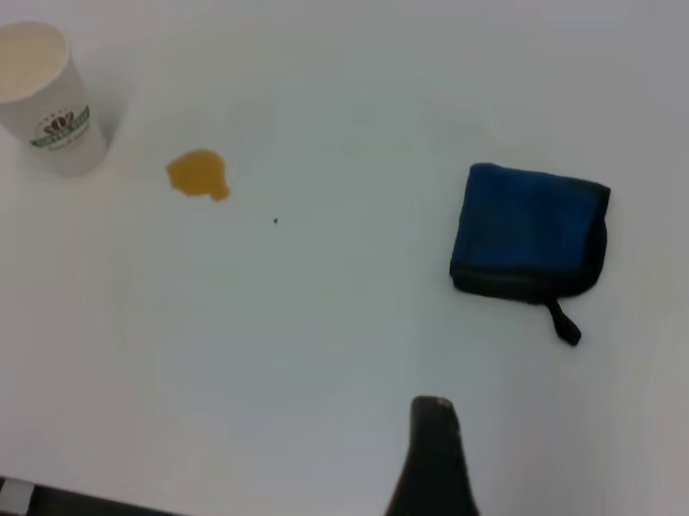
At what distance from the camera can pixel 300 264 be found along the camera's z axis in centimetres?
54.6

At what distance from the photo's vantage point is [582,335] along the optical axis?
49.8 centimetres

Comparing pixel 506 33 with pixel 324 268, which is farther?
pixel 506 33

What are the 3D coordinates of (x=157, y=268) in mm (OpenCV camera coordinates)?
(-153, 4, 555)

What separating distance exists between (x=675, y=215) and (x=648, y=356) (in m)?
0.128

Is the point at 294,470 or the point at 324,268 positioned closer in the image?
the point at 294,470

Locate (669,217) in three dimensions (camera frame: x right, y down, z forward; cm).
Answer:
(26.9, -3.7, 53.8)

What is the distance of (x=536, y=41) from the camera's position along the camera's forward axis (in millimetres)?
639

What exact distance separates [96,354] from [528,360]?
33.5cm

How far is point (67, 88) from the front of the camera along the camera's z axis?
516mm

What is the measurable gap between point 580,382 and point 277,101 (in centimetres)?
36.9

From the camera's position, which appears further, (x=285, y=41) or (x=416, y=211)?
(x=285, y=41)

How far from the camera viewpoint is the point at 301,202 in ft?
1.884

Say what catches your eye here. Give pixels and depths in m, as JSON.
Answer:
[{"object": "rag", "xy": [528, 234], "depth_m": 0.520}, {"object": "stain", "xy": [199, 174], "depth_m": 0.596}]

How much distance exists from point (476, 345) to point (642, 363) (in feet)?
0.391

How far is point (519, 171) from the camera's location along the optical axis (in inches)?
21.78

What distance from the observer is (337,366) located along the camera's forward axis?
0.503 meters

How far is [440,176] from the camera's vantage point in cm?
57.5
